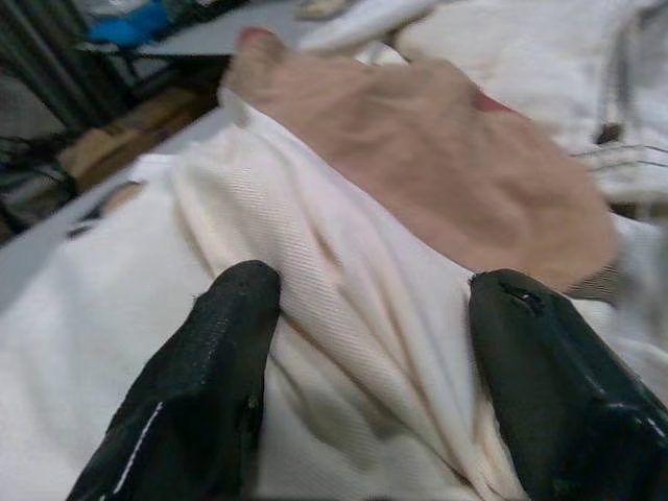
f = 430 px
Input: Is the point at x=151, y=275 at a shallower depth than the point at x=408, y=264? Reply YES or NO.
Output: NO
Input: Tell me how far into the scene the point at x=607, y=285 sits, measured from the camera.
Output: The camera is 0.119 meters from the point at x=607, y=285.
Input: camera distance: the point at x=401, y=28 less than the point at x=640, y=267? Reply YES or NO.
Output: NO
